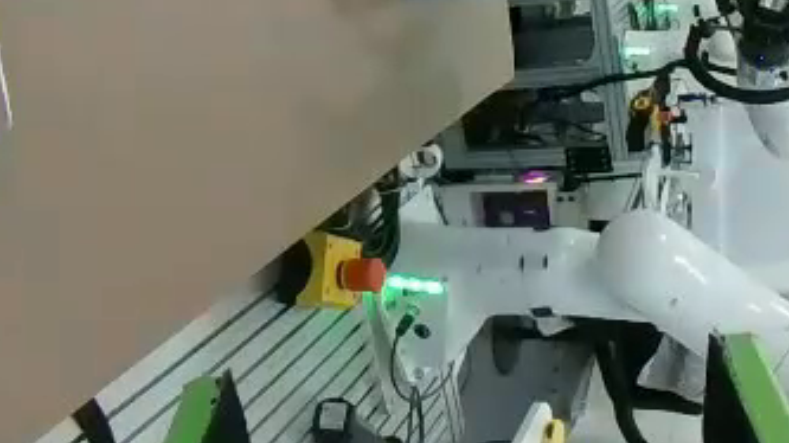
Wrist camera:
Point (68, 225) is 0.00 m above the table.
